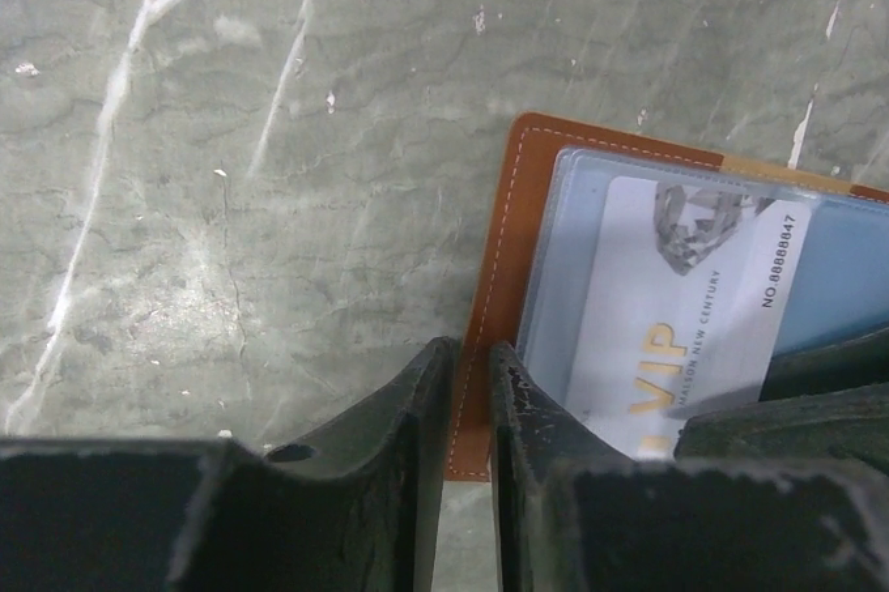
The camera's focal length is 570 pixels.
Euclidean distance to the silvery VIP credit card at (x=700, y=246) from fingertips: 0.066 metres
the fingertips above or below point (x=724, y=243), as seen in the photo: below
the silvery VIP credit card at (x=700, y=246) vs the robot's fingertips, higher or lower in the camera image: higher
